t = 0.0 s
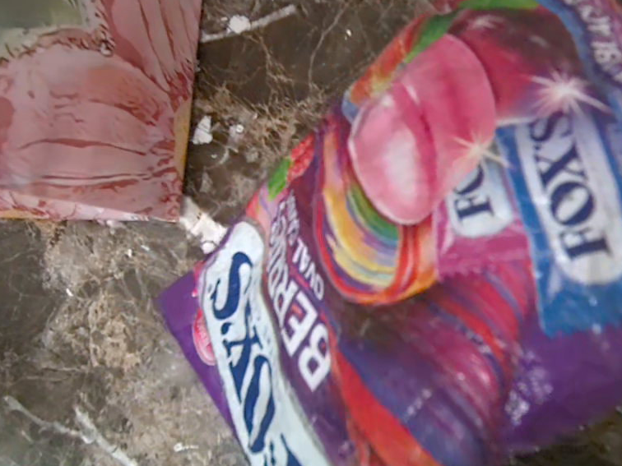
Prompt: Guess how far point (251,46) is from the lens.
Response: About 7.8 inches.

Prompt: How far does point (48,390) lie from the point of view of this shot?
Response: About 9.1 inches.

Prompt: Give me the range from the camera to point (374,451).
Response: About 3.4 inches.

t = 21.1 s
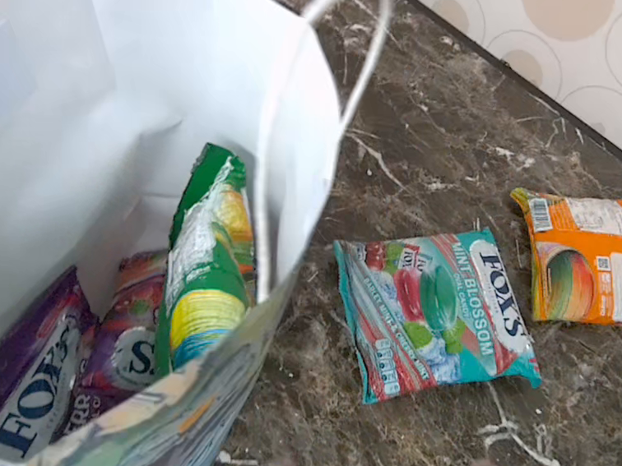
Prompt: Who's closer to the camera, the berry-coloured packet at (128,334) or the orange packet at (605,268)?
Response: The berry-coloured packet.

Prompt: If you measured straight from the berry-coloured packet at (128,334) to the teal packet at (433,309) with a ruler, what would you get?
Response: About 8.8 inches.

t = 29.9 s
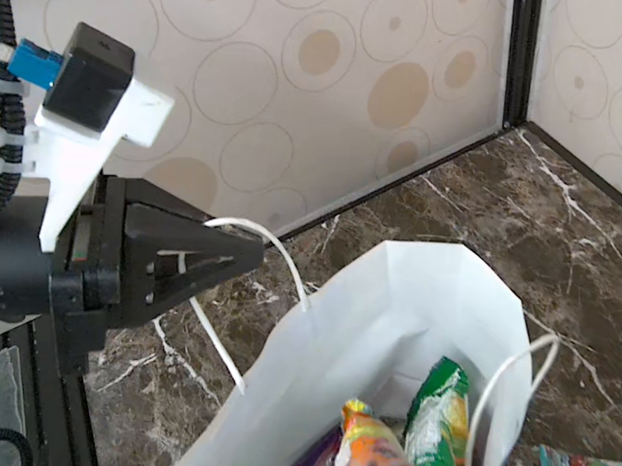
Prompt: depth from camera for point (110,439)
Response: About 25.6 inches.

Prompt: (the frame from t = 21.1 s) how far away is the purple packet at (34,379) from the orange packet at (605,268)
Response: About 17.6 inches.

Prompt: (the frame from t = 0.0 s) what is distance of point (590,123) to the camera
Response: About 3.0 inches.

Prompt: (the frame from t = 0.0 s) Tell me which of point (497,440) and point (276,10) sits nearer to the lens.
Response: Point (497,440).

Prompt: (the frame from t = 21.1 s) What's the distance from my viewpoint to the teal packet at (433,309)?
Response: About 17.5 inches.

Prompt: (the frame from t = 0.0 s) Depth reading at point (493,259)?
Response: About 3.2 inches.

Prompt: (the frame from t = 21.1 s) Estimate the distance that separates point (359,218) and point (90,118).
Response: About 10.4 inches.

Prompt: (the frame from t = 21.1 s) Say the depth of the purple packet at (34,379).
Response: About 14.2 inches.

